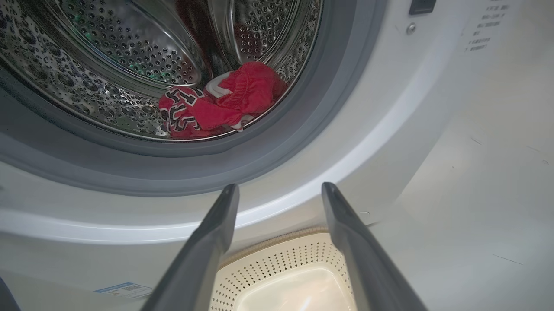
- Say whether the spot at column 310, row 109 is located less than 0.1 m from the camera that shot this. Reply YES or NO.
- NO.
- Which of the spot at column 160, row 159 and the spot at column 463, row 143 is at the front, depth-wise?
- The spot at column 160, row 159.
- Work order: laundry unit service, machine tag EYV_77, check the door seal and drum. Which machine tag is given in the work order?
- The work order gives the machine tag as EYV_77.
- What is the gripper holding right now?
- Nothing, its fingers are open and empty.
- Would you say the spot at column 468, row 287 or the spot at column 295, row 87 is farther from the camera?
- The spot at column 468, row 287.
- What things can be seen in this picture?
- I can see a front-loading washing machine with a metal drum, red fabric with a black and white pattern inside it, a cream basket with small holes, and two dark gripper fingers.
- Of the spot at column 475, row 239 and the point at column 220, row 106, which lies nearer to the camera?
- The point at column 220, row 106.
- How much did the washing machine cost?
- The photo doesn't show what the machine cost, so I can't tell.
